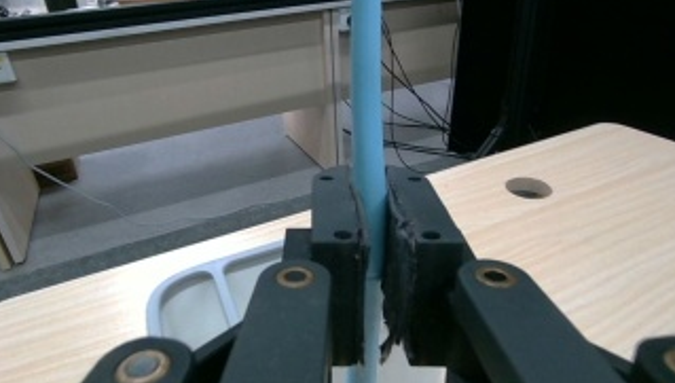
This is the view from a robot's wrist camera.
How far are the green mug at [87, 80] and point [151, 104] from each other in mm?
I can't answer that: there isn't a green mug in the photo.

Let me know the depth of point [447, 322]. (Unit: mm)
82 mm.

